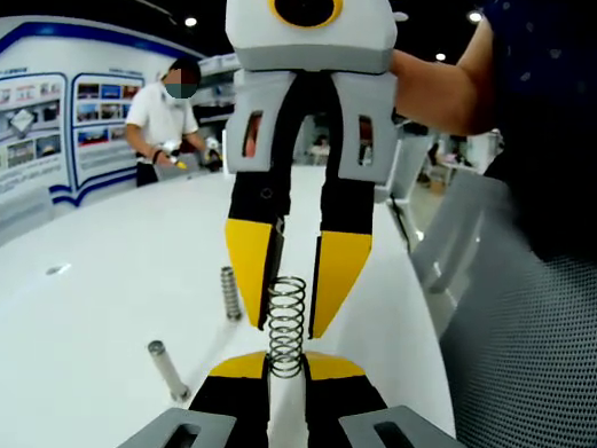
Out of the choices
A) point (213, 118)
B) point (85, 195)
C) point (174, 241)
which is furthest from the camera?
point (213, 118)

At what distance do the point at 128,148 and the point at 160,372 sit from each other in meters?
2.646

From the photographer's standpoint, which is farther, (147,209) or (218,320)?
(147,209)

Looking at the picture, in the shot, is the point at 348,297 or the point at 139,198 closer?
the point at 348,297

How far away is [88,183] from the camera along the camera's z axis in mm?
1562

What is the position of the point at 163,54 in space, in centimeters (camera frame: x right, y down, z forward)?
(-160.2, -215.1, 211.9)

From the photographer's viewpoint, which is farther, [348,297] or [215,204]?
[215,204]

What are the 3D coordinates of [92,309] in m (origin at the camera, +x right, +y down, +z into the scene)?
(-0.251, 0.102, 0.203)

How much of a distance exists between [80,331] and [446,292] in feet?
1.441

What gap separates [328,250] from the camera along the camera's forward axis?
92mm

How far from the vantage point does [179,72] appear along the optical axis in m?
1.070

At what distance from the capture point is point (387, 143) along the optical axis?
97 mm

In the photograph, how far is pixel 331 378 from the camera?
0.242 feet

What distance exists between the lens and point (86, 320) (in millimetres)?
184

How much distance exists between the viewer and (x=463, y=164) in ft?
13.735

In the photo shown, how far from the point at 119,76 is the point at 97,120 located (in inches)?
22.01

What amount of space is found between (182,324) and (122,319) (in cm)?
7.8

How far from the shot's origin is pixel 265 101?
109 millimetres

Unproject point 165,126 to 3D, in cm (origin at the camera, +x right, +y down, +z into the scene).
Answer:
(-75.2, -57.8, 117.4)

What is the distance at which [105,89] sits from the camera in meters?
1.512

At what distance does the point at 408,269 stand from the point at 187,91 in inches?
55.74

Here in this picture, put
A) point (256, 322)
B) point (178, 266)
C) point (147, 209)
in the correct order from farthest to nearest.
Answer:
point (147, 209) > point (178, 266) > point (256, 322)

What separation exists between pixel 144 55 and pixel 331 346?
10.339 ft
